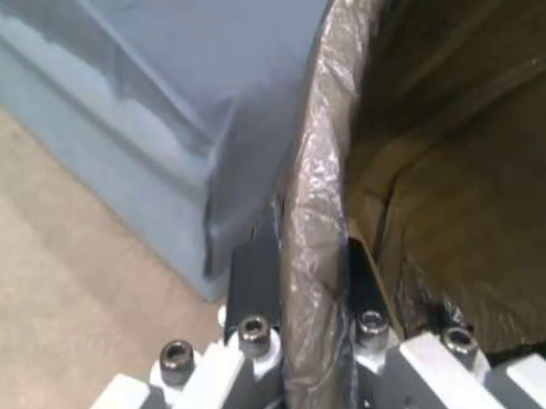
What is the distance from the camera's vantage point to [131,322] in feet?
1.91

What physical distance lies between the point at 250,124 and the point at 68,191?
1.518ft

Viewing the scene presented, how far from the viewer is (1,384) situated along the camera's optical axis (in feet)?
1.63

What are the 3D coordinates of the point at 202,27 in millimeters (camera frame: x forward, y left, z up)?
(496, 87, 162)

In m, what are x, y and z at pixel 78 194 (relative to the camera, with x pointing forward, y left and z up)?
(0.723, 0.355, 0.013)

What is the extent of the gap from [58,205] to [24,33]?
8.78 inches

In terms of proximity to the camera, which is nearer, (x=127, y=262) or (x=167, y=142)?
(x=167, y=142)

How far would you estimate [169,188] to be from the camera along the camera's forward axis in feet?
1.73

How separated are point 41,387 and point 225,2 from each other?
45.0cm

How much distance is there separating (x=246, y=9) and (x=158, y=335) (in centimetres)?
36.3

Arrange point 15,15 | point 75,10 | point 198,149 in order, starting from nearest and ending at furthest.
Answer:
point 198,149 → point 75,10 → point 15,15

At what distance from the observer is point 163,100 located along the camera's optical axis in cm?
42.9

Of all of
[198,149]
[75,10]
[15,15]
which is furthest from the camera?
[15,15]

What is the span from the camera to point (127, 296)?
607mm

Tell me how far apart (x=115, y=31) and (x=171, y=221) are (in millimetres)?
201

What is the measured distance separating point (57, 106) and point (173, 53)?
320 millimetres

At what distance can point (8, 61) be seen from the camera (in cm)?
71.2

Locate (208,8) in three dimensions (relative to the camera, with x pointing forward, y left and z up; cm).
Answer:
(53.2, 8.5, 19.2)

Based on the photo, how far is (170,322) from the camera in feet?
1.94

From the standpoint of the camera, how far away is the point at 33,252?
2.065ft

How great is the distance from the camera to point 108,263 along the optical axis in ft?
2.10

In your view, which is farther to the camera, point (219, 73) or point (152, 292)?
point (152, 292)

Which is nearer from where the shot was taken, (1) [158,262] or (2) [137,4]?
(2) [137,4]
